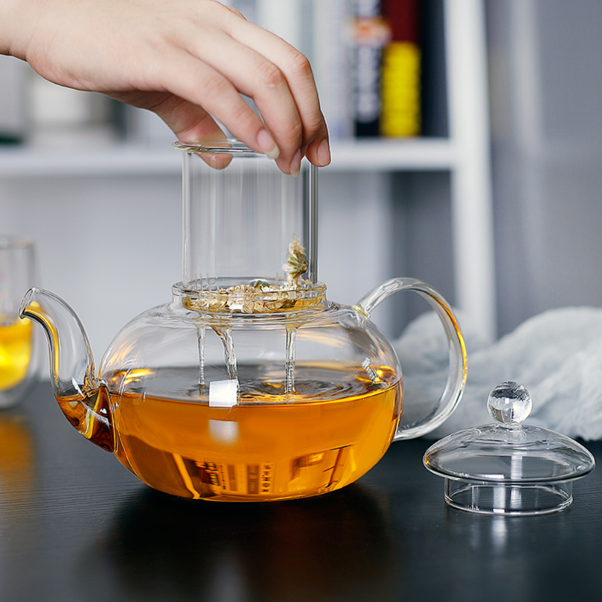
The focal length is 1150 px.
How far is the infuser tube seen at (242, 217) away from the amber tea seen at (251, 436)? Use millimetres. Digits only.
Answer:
115
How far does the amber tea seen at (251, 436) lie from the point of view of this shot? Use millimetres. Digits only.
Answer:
492
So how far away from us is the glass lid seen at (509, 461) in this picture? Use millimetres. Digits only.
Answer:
500
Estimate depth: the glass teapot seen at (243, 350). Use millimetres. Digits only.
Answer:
516
